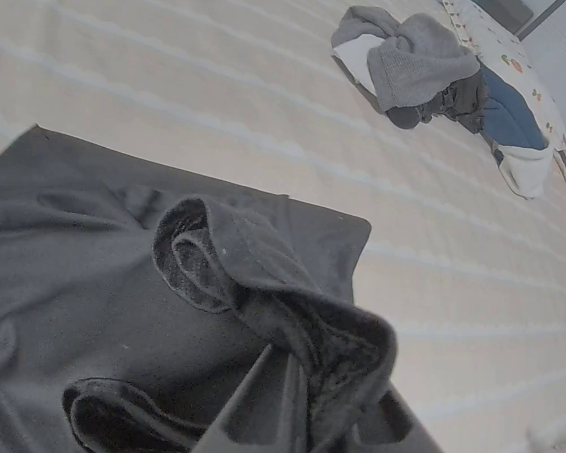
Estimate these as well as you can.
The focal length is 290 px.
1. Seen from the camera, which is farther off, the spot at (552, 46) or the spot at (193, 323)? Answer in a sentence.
Between the spot at (193, 323) and the spot at (552, 46), the one that lies farther from the camera is the spot at (552, 46).
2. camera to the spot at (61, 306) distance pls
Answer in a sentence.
The camera is separated from the spot at (61, 306) by 146 millimeters.
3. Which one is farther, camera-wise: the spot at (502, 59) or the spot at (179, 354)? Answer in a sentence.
For the spot at (502, 59) versus the spot at (179, 354), the deeper object is the spot at (502, 59).
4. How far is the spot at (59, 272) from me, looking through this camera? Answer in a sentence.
The distance from the camera to the spot at (59, 272) is 151 millimeters.
